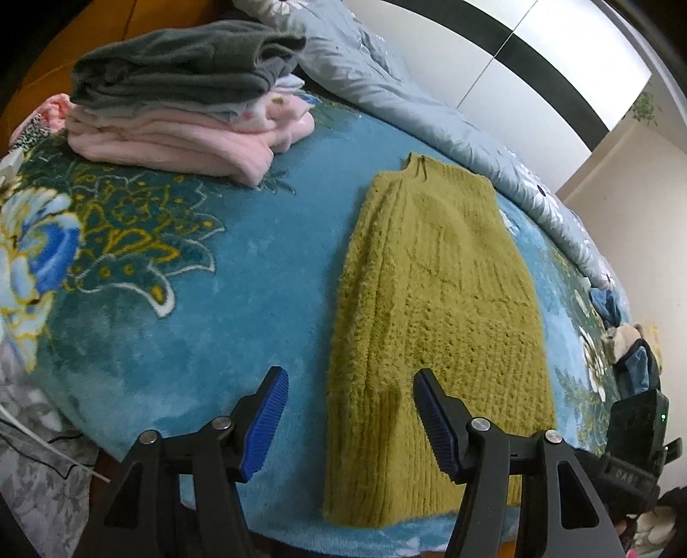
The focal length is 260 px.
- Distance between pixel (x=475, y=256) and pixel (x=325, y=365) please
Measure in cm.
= 20.7
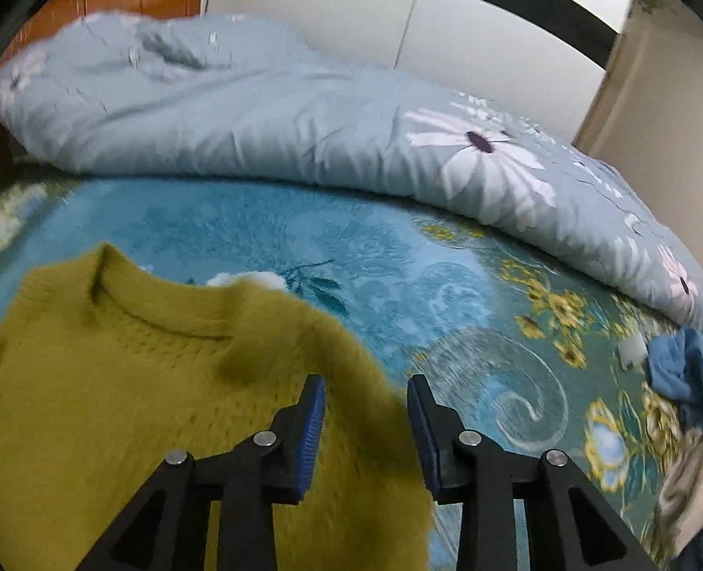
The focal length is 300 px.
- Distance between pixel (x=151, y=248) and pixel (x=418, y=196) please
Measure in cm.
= 27.7
